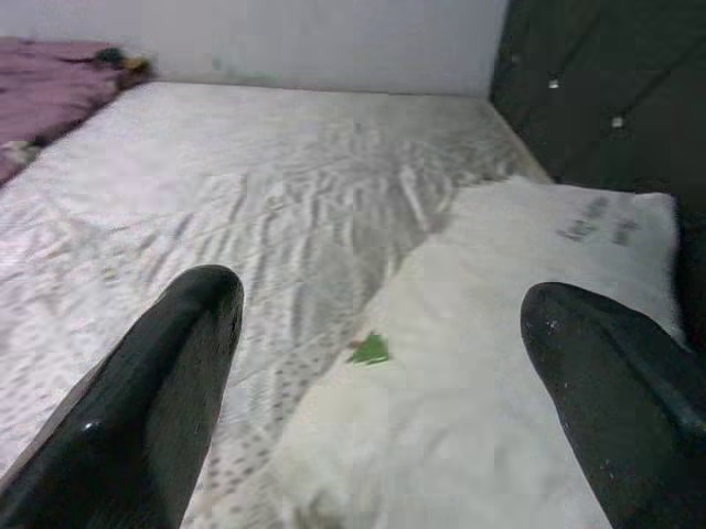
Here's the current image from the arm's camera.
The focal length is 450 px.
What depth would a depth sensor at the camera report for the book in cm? book not visible
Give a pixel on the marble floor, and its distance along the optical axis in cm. no marble floor in this image
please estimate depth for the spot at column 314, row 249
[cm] 72.0
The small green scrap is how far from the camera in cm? 39.8
